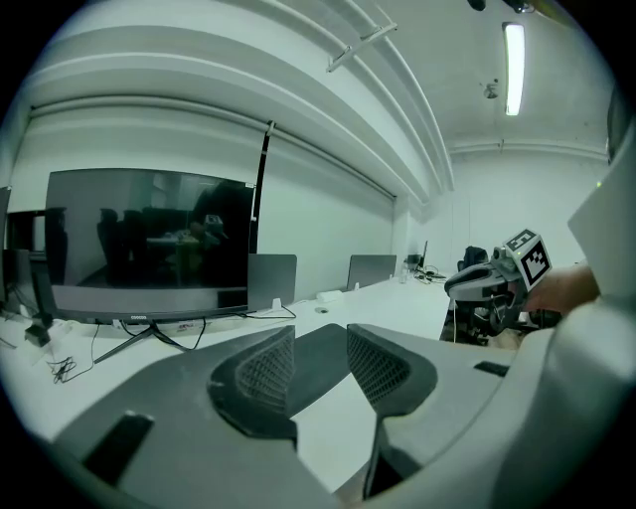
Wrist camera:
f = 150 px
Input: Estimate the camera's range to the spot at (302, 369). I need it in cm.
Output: 32.0 centimeters
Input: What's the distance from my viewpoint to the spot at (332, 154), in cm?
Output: 108.3 centimeters
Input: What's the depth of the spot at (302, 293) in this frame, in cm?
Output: 106.4 centimeters
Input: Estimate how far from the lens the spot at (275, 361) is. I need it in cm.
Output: 7.5 centimeters
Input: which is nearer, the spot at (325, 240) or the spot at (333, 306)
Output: The spot at (333, 306)
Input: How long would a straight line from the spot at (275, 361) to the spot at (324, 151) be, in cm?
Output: 128.5 centimeters
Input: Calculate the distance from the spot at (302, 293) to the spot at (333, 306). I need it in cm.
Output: 38.2 centimeters
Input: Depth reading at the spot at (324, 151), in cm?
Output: 103.5 centimeters
